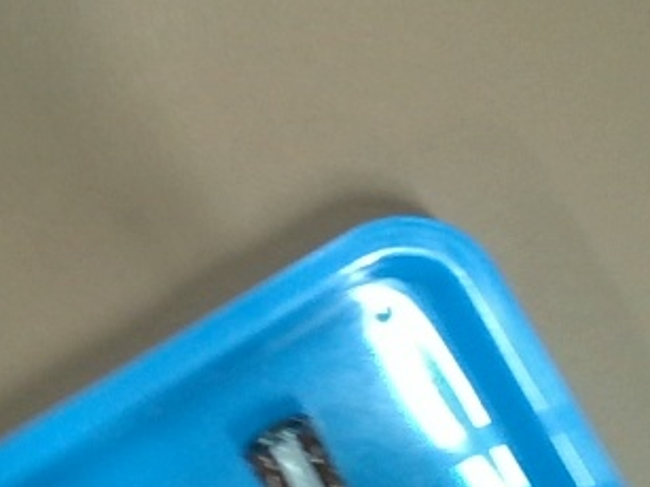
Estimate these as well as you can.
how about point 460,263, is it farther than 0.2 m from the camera yes
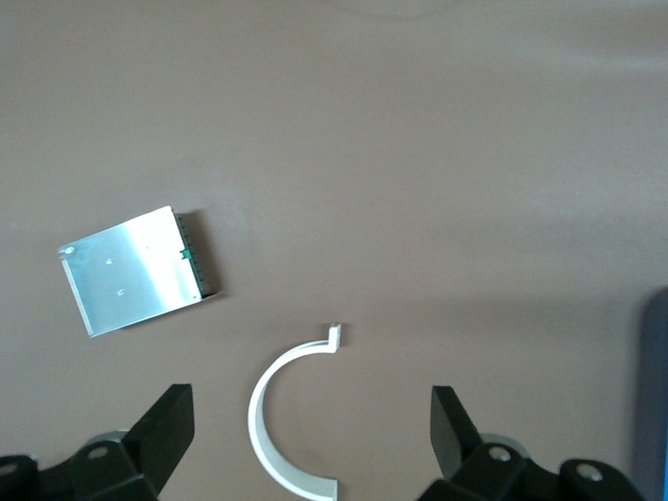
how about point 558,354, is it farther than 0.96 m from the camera no
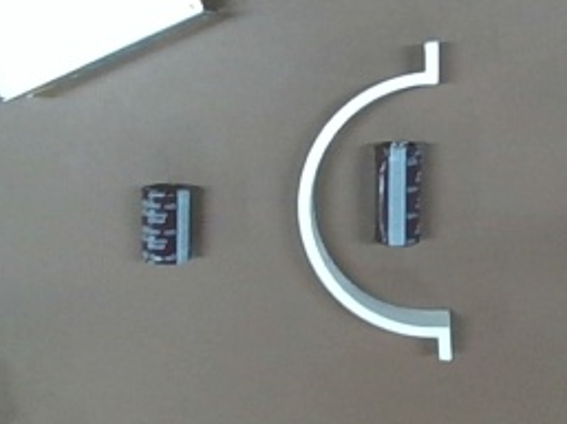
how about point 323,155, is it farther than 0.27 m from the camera yes
